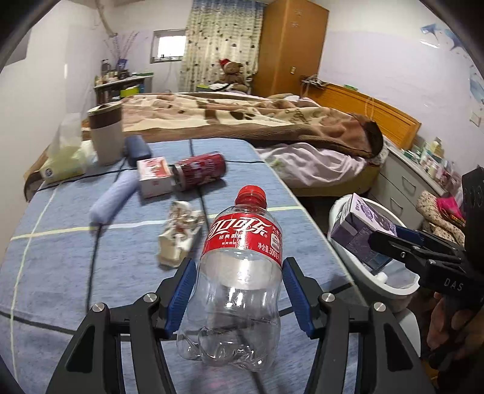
**Looking at the empty plastic bottle, how wide is it, in inches? Use a full sentence.**
The breadth of the empty plastic bottle is about 2.1 inches.

**Camera-to-empty plastic bottle range, in inches? Use a full sentence.**
The estimated depth of the empty plastic bottle from the camera is 4.0 inches.

